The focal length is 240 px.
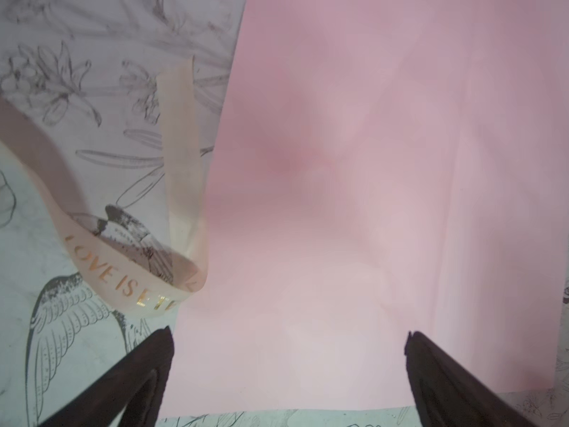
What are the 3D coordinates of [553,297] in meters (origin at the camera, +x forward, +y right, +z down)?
(0.343, 0.389, 0.113)

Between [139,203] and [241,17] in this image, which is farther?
[241,17]

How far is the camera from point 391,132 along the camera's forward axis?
0.236 m

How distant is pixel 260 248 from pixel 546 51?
47.7 cm

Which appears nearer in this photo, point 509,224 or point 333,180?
point 333,180

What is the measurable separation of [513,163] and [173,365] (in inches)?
16.90

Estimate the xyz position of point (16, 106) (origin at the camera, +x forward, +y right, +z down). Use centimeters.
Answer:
(14.1, -15.6, -5.8)

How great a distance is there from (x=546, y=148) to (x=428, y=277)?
0.273 meters

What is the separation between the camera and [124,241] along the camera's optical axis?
0.161 metres

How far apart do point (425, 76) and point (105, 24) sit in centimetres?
28.5

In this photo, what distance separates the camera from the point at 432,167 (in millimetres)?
256

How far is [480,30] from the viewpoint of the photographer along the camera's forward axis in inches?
11.00

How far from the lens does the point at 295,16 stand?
0.199m

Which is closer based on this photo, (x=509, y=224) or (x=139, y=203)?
(x=139, y=203)

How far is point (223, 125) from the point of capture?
0.181 meters

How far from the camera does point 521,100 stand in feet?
1.015

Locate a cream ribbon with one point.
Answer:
(121, 285)

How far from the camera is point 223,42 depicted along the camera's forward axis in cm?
17.9
